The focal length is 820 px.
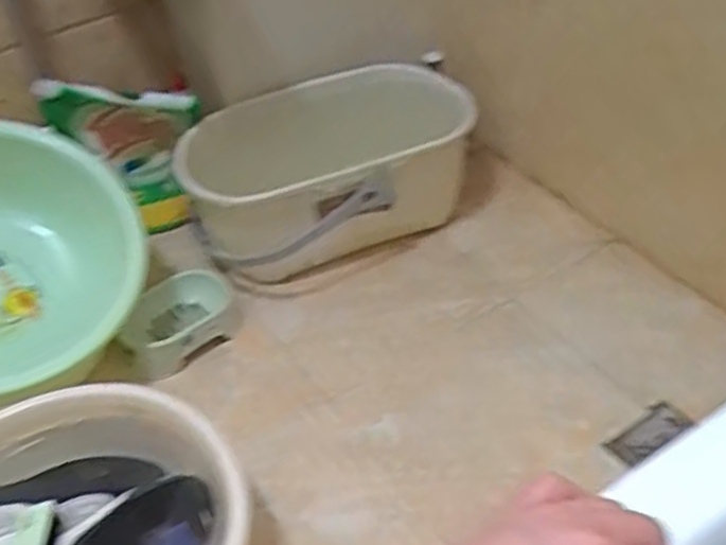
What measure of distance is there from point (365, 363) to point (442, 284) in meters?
0.158

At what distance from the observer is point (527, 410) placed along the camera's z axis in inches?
38.33

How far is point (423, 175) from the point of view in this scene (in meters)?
1.076

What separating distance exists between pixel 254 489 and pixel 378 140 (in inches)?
19.86

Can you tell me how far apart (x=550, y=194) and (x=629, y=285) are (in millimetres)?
197

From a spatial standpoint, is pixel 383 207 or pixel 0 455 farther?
pixel 383 207

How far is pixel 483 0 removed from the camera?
1.294 metres

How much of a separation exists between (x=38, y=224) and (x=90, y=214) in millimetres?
67

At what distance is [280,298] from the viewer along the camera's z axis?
112.5cm

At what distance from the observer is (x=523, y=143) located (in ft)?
3.993

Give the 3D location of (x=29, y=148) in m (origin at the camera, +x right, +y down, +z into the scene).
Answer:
(-0.426, -0.158, 1.040)

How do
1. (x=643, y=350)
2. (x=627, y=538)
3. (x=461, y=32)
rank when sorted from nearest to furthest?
(x=627, y=538) < (x=643, y=350) < (x=461, y=32)

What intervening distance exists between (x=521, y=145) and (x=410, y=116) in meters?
0.198

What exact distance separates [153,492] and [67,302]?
412 millimetres

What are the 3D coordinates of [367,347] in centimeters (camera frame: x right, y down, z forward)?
(0.6, 9.7, 107.0)

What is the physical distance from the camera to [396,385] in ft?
3.340

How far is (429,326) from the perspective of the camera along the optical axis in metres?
1.083

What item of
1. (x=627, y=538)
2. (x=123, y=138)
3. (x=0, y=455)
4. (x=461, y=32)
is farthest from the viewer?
(x=461, y=32)

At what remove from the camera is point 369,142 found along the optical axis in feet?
3.735

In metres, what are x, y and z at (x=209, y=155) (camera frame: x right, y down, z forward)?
(-0.220, -0.168, 1.171)

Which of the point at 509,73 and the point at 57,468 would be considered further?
the point at 509,73

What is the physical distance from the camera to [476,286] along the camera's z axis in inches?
43.58

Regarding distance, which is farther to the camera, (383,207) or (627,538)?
(383,207)
